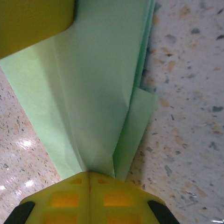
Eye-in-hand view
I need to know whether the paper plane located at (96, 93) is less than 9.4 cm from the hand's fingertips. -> yes
